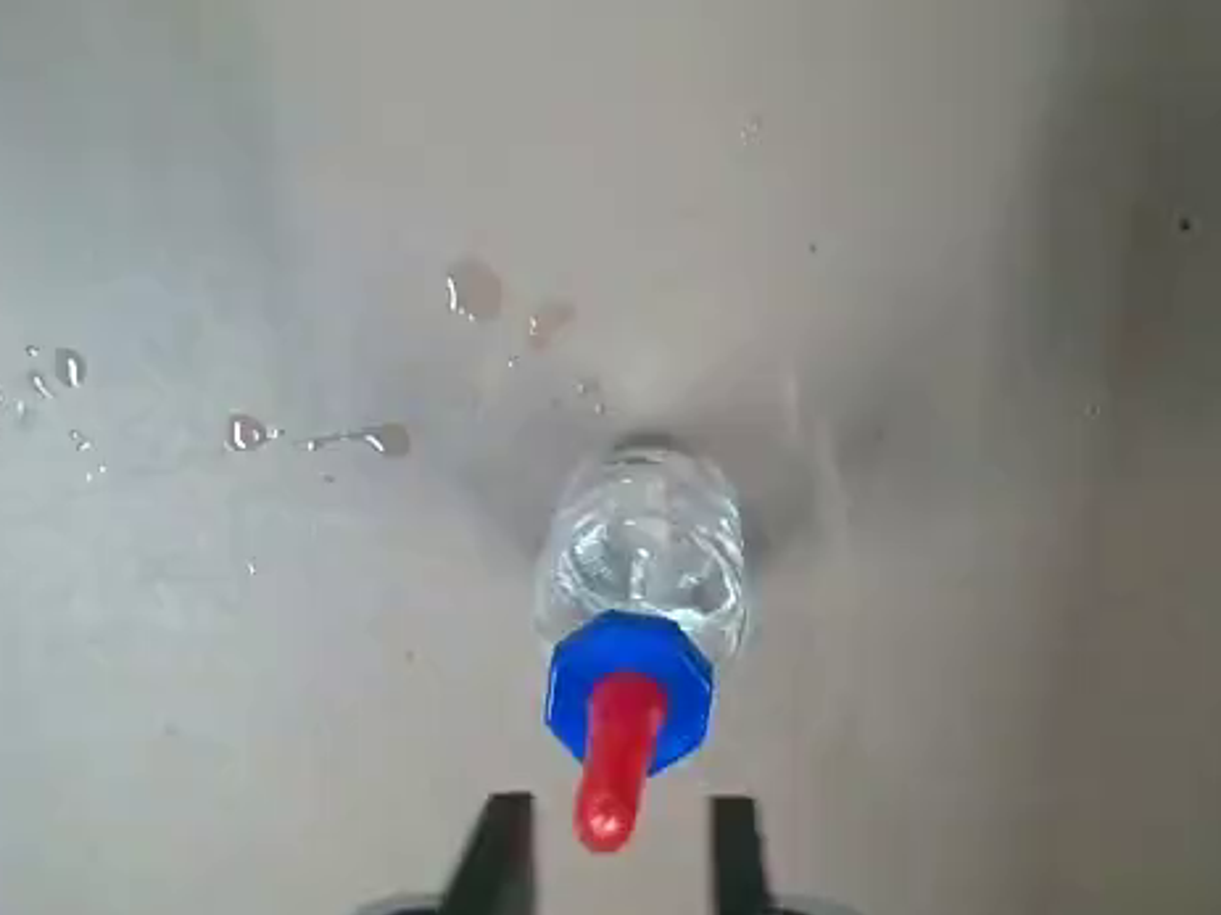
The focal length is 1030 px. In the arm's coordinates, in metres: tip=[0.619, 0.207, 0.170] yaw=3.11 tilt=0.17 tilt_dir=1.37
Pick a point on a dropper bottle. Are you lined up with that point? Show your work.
Dropper bottle: at (639, 576)
Where the gripper would land: (640, 734)
Error right in the picture ~ -0.004 m
Error up in the picture ~ 0.011 m
Picture right, in the arm's axes = (cos(yaw), sin(yaw)) = (cos(3.11), sin(3.11)) = (-1.000, 0.032)
Picture up, in the arm's axes = (-sin(yaw), cos(yaw)) = (-0.032, -1.000)
Move = error right * picture right + error up * picture up = -0.004 * (-1.000, 0.032) + 0.011 * (-0.032, -1.000) = (0.004, -0.011) m
New position = tip + move = (0.619, 0.207) + (0.004, -0.011) = (0.623, 0.196) m
Distance to move = sqrt(0.004**2 + (-0.011)**2) = 0.012 m
Lined up (within 0.02 m)? 0.012 < 0.02, so yes
